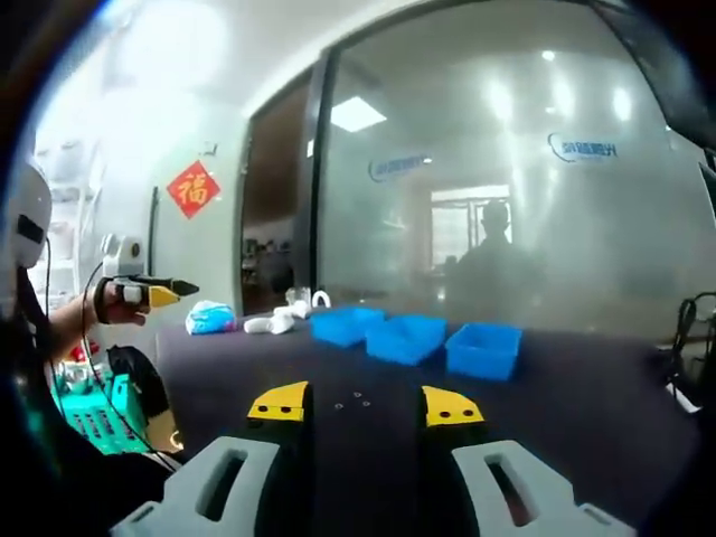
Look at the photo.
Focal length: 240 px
Checking: how far is pixel x=479, y=391 from my camera right now, in cm?
28.2 cm

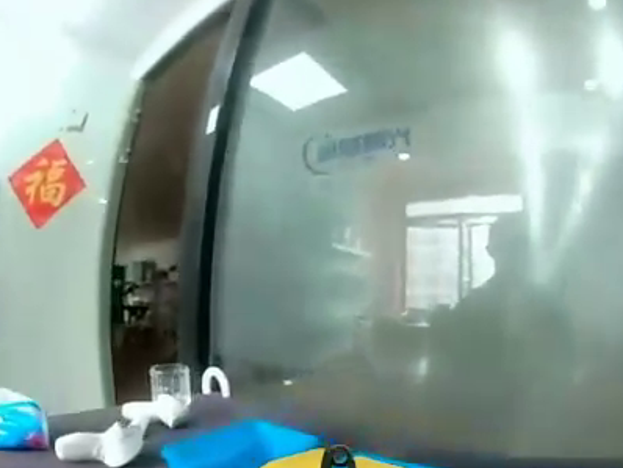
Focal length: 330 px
Checking: how far is pixel x=155, y=284 from my camera right now, in cm?
121.8 cm

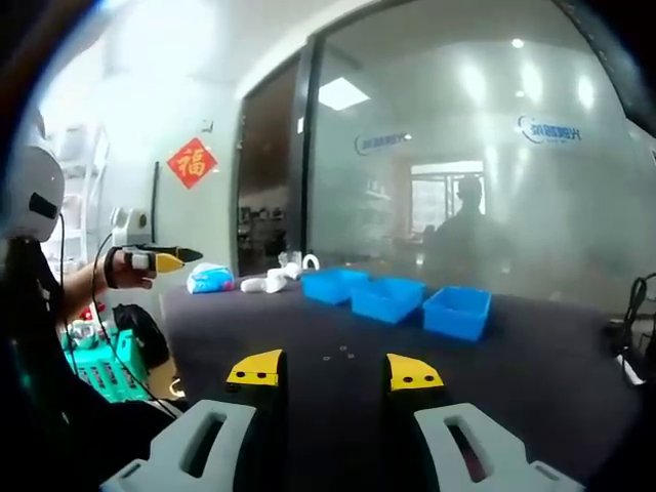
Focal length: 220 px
Checking: how far is pixel x=181, y=343 from my camera right now, in cm?
26.6 cm

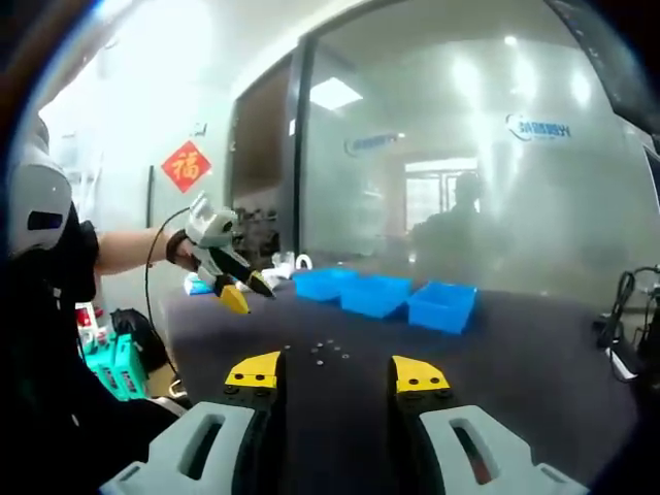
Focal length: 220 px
Checking: how far is pixel x=438, y=129 from my camera right now, in cm?
60.1 cm

